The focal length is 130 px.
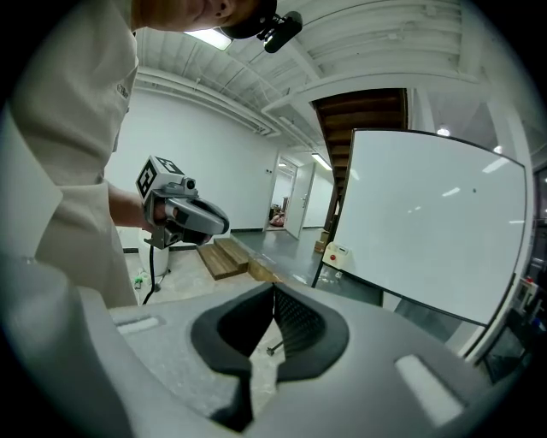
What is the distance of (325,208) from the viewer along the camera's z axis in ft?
17.45

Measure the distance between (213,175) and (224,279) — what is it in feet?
5.61

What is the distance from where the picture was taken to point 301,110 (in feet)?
5.63

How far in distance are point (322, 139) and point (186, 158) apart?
2751 mm

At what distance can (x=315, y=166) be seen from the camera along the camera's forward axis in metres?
3.05

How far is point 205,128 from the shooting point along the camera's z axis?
177.8 centimetres

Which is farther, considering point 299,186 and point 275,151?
point 299,186

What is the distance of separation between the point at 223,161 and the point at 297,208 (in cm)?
218.6

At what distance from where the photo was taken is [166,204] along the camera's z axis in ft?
0.53

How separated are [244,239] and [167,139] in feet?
7.14

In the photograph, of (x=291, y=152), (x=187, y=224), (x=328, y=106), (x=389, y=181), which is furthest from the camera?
(x=291, y=152)

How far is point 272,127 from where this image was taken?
7.354 feet

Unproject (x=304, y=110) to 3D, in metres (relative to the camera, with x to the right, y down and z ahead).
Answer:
(0.469, -1.715, 1.691)

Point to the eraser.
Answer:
(341,251)

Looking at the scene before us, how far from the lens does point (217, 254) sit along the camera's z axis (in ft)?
6.66

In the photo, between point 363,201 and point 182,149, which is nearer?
point 363,201

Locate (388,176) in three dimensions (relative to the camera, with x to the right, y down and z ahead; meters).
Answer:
(0.601, -0.219, 0.539)

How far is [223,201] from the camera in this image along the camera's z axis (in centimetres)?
234.9
